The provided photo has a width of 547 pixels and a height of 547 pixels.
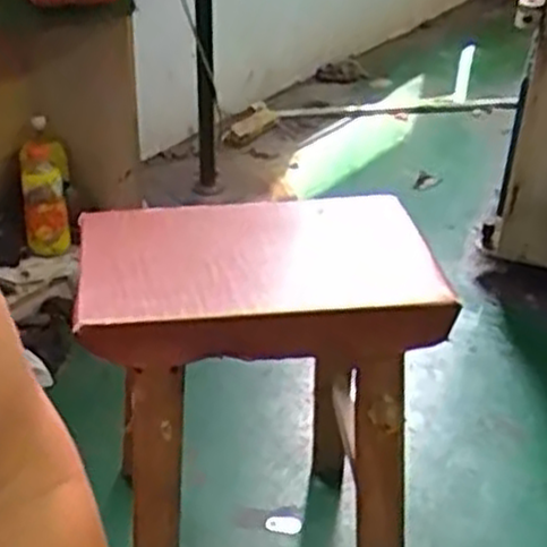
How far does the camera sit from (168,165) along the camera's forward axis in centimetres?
223.6

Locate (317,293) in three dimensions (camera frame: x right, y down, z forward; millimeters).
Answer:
(42, 20, 842)

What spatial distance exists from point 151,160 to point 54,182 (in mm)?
671

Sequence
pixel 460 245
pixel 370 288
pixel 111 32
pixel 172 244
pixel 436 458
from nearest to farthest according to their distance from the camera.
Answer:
pixel 370 288 < pixel 172 244 < pixel 436 458 < pixel 111 32 < pixel 460 245

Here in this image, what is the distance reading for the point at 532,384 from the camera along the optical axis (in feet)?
5.130

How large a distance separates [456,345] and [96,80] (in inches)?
34.20

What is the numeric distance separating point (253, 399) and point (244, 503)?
0.236 m

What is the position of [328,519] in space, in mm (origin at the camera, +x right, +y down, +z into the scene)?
(81, 360, 1267)

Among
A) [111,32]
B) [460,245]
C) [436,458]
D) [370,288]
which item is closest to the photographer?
[370,288]

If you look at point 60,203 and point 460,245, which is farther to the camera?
point 460,245

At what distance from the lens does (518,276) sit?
1.783 m

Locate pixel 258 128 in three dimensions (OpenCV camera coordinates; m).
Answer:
(-0.045, -0.430, 2.576)

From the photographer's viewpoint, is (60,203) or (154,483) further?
(60,203)

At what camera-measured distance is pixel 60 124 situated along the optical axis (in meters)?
1.803

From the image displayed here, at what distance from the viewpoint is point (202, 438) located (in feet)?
4.458

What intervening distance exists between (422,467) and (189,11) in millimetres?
1104

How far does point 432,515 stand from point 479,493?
84 mm

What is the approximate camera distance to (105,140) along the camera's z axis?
69.75 inches

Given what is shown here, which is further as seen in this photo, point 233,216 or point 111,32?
point 111,32

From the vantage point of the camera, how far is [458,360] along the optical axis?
5.310 ft

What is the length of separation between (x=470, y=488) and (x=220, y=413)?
1.319ft

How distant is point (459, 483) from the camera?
1.338 meters

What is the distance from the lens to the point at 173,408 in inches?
33.76
